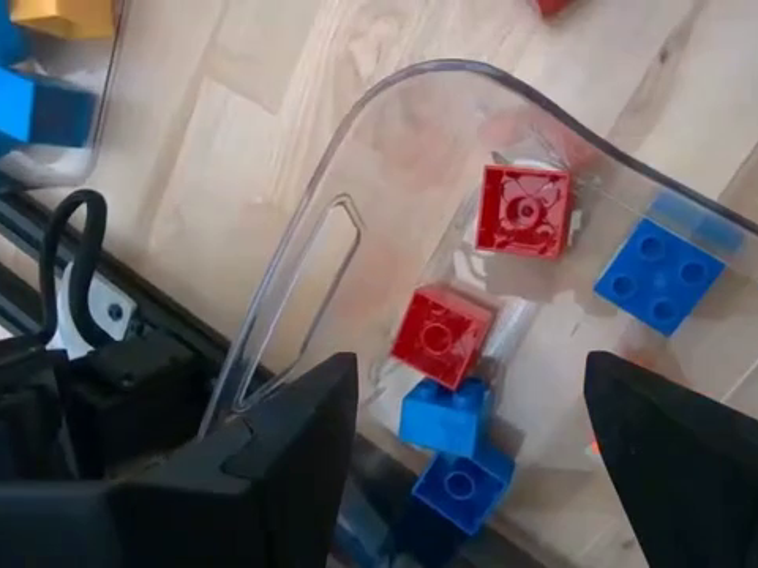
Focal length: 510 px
Should the cube seen at (659,276) go left or right if it is to be horizontally centred in this photo?
left

Keeping the small red block seen at (444,324) where it is, which way must the cube seen at (659,276) be moved to reach it, right or left?
left

Does forward motion of 4 centimetres put the gripper's fingertips on the far side of the point level with the cube seen at (659,276)? Reply YES or NO.
NO

